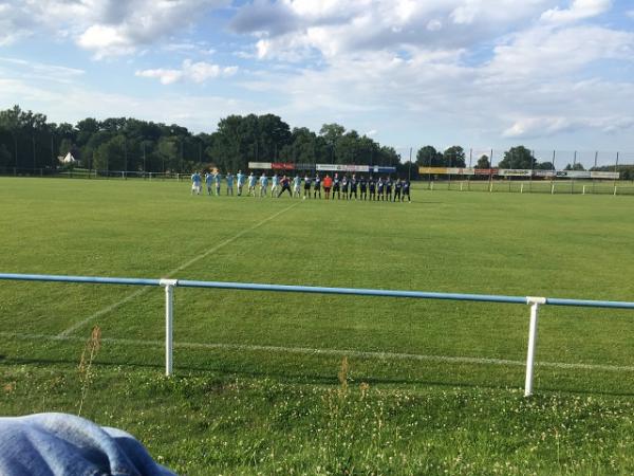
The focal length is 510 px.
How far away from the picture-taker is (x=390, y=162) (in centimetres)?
7088

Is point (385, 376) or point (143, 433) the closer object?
point (143, 433)

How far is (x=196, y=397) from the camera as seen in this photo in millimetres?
4691

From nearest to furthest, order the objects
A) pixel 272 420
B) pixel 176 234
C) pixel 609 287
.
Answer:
pixel 272 420 → pixel 609 287 → pixel 176 234

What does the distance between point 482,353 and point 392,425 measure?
2374 mm

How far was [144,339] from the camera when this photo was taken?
245 inches

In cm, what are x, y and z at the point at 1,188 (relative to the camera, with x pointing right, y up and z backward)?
(-2331, 363, -3753)

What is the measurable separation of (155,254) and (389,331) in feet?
23.2

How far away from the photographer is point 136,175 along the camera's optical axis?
73.2 metres

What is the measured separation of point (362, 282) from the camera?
31.9 ft

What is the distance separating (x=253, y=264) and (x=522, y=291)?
18.0 ft

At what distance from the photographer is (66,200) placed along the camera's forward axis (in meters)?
27.9

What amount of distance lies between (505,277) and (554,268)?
214 cm

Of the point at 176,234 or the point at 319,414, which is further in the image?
the point at 176,234

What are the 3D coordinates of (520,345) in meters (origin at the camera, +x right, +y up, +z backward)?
(2.60, -1.37, -6.50)

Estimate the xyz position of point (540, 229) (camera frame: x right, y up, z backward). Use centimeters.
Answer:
(909, 37, -2066)

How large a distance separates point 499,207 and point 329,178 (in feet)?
38.3

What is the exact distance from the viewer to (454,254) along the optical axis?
535 inches

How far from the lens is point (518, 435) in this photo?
161 inches

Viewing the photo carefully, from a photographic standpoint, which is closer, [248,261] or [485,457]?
[485,457]

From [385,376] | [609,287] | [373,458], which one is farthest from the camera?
[609,287]

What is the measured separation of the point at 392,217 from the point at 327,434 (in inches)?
795

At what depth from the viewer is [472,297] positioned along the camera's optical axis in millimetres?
4801
